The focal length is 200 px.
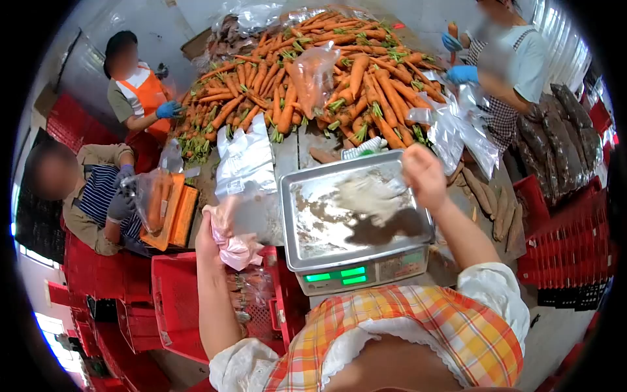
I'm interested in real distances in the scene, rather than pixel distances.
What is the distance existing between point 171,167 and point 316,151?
70.1 centimetres

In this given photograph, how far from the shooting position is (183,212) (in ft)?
1.97

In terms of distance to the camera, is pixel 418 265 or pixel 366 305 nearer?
pixel 366 305

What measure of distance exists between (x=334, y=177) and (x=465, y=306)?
39.7 cm

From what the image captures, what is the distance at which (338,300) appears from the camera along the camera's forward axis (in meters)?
0.35

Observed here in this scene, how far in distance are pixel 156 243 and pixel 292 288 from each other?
572 millimetres

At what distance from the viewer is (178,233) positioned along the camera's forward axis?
570mm

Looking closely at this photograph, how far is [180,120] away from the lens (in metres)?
0.77

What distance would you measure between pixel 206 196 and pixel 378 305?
68.9cm

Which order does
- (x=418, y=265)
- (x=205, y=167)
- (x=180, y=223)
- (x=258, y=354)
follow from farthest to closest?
(x=205, y=167)
(x=180, y=223)
(x=418, y=265)
(x=258, y=354)

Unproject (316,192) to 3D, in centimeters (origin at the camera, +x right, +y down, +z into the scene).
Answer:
(-0.5, -0.6, 48.8)

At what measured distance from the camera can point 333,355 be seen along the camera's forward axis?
0.625 ft

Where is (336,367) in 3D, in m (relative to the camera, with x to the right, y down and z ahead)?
(0.022, 0.202, 0.171)

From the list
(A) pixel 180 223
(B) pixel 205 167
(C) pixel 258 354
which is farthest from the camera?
(B) pixel 205 167

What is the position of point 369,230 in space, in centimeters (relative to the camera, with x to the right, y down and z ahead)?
(11.1, 7.5, 42.1)

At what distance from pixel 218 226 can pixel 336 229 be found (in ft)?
0.83

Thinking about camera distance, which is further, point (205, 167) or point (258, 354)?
point (205, 167)

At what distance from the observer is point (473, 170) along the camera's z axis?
54.2 centimetres

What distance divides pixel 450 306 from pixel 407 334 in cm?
7.1

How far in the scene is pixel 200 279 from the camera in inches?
11.46

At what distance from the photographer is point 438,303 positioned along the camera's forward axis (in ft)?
0.70

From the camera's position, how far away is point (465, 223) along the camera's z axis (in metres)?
0.26

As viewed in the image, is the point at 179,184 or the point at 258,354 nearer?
the point at 258,354
